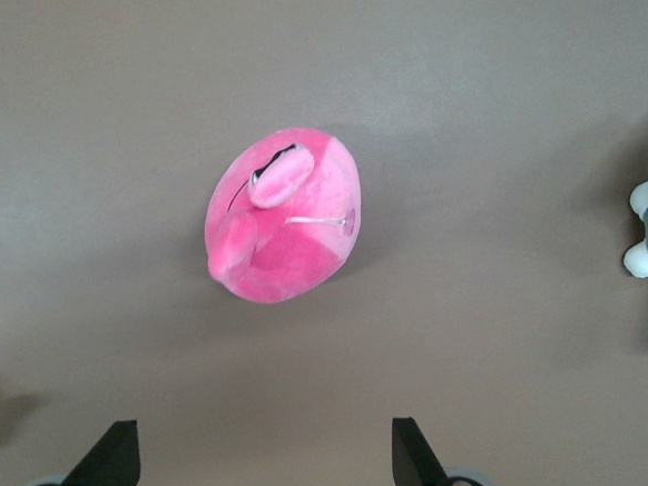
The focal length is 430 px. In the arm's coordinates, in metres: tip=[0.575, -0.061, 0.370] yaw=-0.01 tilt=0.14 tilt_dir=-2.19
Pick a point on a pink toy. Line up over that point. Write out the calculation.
Pink toy: pixel (282, 217)
Spot straight below the gripper: (301, 270)
Offset right in the image ≈ -0.014 m
Offset up in the image ≈ 0.054 m
Image right, in the arm's axes = (cos(yaw), sin(yaw)) = (cos(-0.01), sin(-0.01)) = (1.000, -0.010)
Image up, in the arm's axes = (-sin(yaw), cos(yaw)) = (0.010, 1.000)
Move = offset right × image right + offset up × image up = -0.014 × (1.000, -0.010) + 0.054 × (0.010, 1.000) = (-0.013, 0.054) m
Goal = tip + move = (0.575, -0.061) + (-0.013, 0.054) = (0.562, -0.007) m
Distance to move = √((-0.013)² + 0.054²) = 0.056 m
Already lined up (within 0.02 m)? 0.056 ≥ 0.02, so no
